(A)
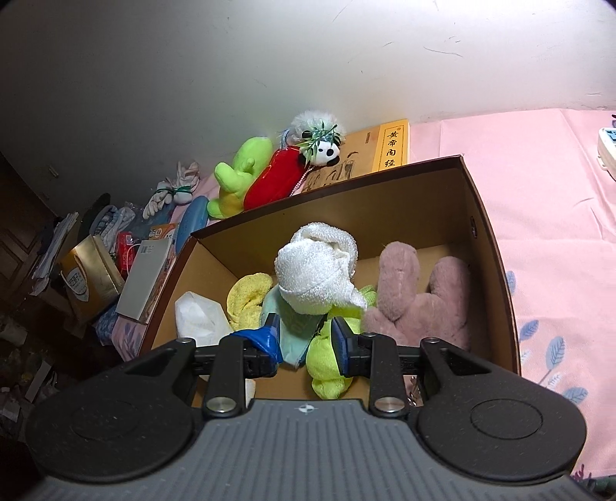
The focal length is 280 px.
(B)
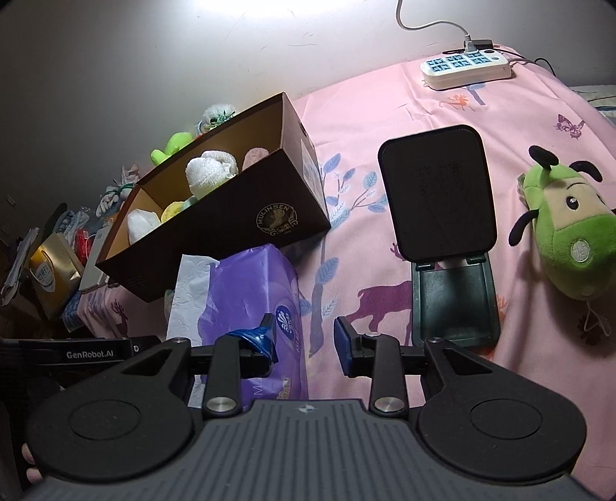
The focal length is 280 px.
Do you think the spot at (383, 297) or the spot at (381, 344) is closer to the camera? spot at (381, 344)
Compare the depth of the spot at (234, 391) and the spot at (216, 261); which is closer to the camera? spot at (234, 391)
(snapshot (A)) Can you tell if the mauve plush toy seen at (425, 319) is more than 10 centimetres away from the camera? Yes
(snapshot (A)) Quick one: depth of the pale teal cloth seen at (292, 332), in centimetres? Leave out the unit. 29.2
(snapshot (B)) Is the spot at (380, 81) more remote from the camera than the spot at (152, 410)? Yes
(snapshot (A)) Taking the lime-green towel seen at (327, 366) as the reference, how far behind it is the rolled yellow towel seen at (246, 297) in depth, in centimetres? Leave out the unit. 10.2
